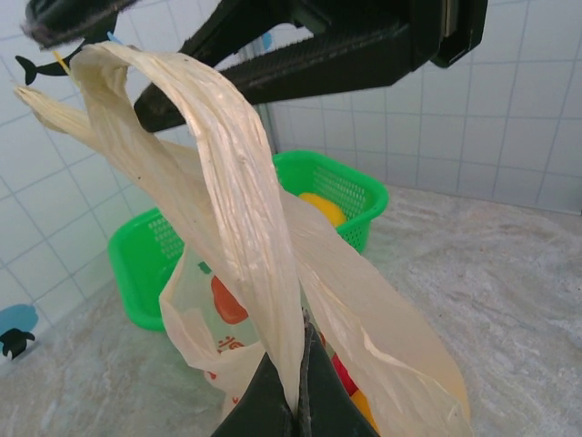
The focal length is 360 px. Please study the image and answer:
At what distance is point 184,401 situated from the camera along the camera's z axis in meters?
0.403

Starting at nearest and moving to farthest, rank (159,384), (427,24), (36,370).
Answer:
(427,24) → (159,384) → (36,370)

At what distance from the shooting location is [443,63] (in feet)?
0.378

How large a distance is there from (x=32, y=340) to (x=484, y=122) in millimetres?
815

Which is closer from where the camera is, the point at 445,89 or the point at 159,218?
the point at 159,218

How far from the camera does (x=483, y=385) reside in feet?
1.174

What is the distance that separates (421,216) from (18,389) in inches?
24.81

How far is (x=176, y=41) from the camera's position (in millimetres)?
644

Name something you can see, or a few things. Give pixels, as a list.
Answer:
- yellow fruit [323,208]

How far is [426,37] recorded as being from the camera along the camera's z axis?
0.312 ft

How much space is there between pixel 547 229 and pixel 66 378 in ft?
2.289

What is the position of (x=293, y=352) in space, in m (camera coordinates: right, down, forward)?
(0.001, 0.028, 0.075)

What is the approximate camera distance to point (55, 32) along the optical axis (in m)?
0.075

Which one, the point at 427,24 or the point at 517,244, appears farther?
the point at 517,244

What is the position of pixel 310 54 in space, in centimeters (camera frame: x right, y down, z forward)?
(0.6, -4.5, 9.6)

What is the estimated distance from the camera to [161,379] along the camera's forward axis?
16.99 inches

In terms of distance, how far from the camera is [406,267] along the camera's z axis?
509 millimetres

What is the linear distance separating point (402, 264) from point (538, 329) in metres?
0.177
